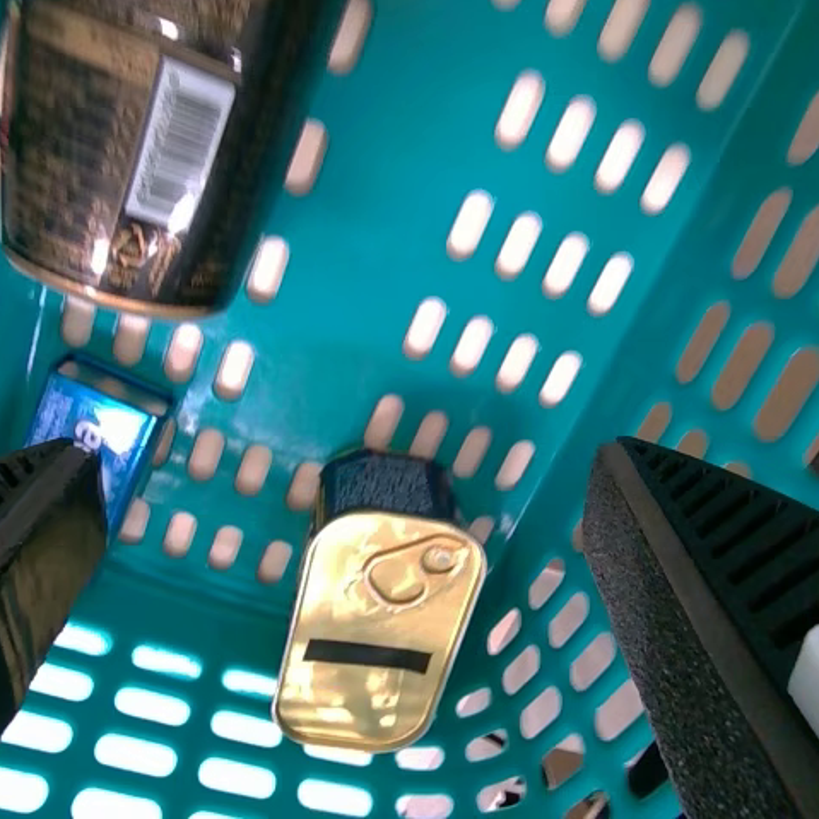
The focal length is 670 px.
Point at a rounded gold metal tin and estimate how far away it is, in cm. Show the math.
Pixel: (378, 633)
Edges: (293, 615), (457, 649)
Size in pixels = √((457 − 293)² + (649 − 615)²) = 167 px
Real size ≈ 5.6 cm
Distance = focal length × real size ÷ size in pixels = 670 × 5.6 ÷ 167 = 22.5 cm
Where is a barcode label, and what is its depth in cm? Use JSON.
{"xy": [182, 146], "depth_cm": 14.2}
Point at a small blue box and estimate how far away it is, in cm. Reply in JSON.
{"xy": [103, 424], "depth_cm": 21.4}
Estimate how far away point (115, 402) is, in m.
0.212
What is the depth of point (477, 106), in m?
0.203
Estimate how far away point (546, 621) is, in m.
0.234
